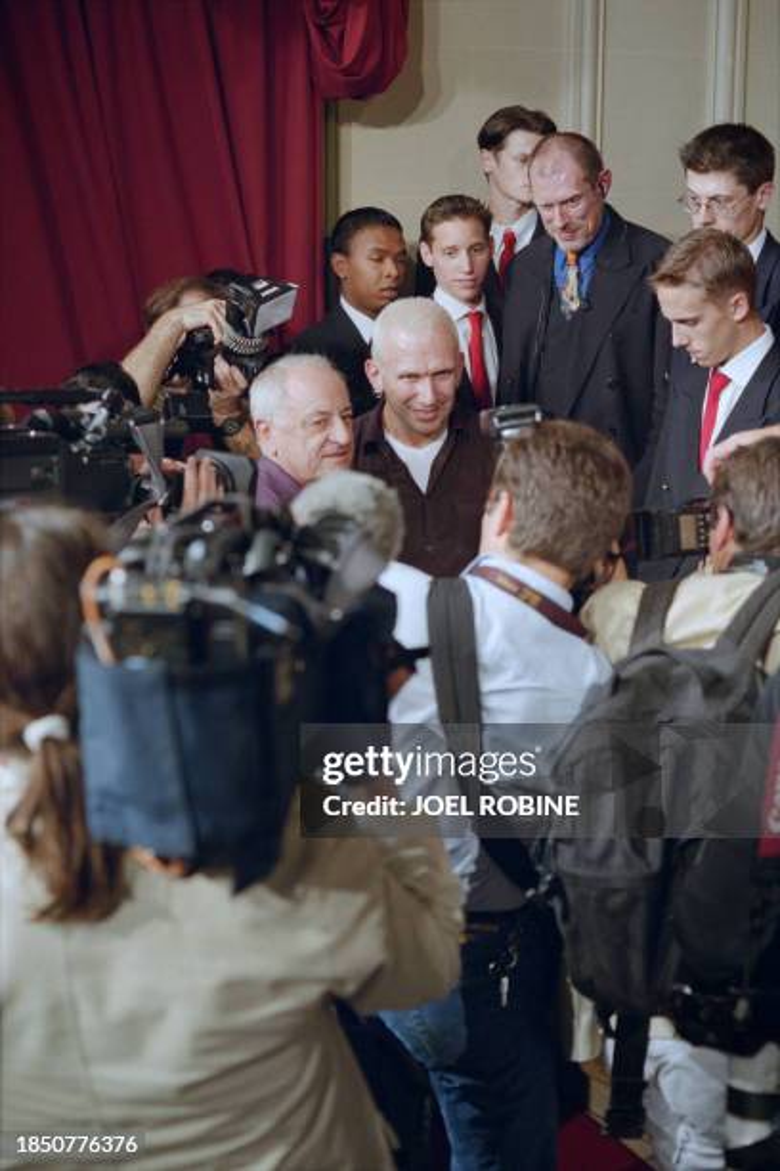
What is the depth value of the black backpack strap @ [467, 705]? No need to be exact. Spell it out. Answer: two hundred eighty-four centimetres
What's farther from the viewpoint: the white dress shirt @ [509, 693] or the bald man @ [584, 303]? Answer: the bald man
From where the camera is, is the eyeglasses @ [712, 203] the more distant one compared to the video camera @ [220, 676]? Write 1 for yes and 0 for no. Answer: 1
How far away from the viewer does pixel [195, 840] sit? No need to be exact. Spell it out. Answer: two hundred thirty centimetres
Between the white dress shirt @ [509, 693] and the eyeglasses @ [712, 203], how far is it? No need to be exact. Spell it out. Answer: one hundred eighty-three centimetres
what is distance between the bald man @ [584, 303] and the video camera @ [220, 676]
No need to be exact. Spell it out. Answer: two hundred thirty-four centimetres
Quick one: depth of pixel [322, 429]? No need to be exact. Spell it out. Answer: three hundred seventy centimetres
